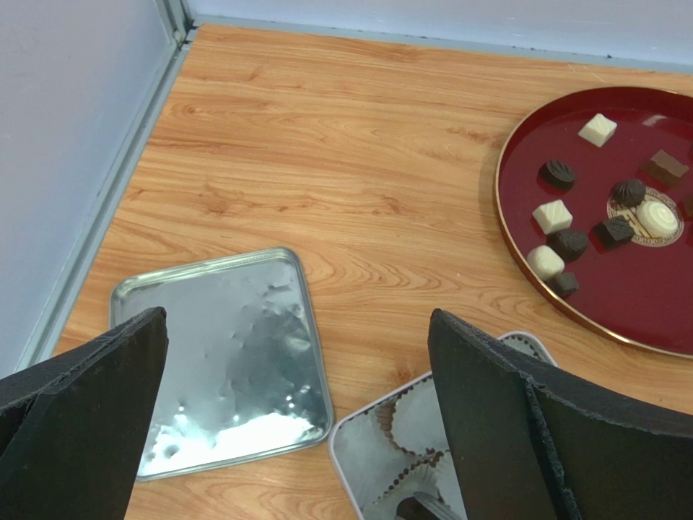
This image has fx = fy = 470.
Which gripper side, right or left, should face away from the flat silver lid for a sideways push, as the camera sees it? Answer: right
Which sideways direction, left or right, would bring the gripper nearer to the flat silver lid as the camera sees it? Answer: left
